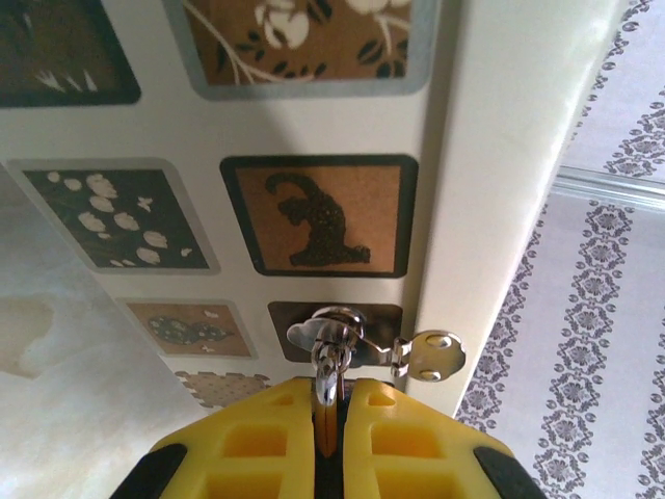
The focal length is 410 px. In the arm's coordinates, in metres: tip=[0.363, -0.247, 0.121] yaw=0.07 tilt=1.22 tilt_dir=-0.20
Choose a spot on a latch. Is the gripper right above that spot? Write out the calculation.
Latch: pixel (336, 337)
Spot straight below the gripper: (198, 354)
Offset right in the picture ≈ 0.002 m
Offset up in the picture ≈ 0.020 m
Picture right, in the arm's axes = (cos(yaw), sin(yaw)) = (cos(0.07), sin(0.07)) = (0.998, 0.070)
Picture up, in the arm's axes = (-sin(yaw), cos(yaw)) = (-0.070, 0.998)
Move = offset right × picture right + offset up × picture up = 0.002 × (0.998, 0.070) + 0.020 × (-0.070, 0.998) = (0.001, 0.020) m
Goal = tip + move = (0.363, -0.247) + (0.001, 0.020) = (0.364, -0.227) m
Length of the move = √(0.001² + 0.020²) = 0.02002 m
Lined up (within 0.02 m)? 0.02002 ≥ 0.02, so no
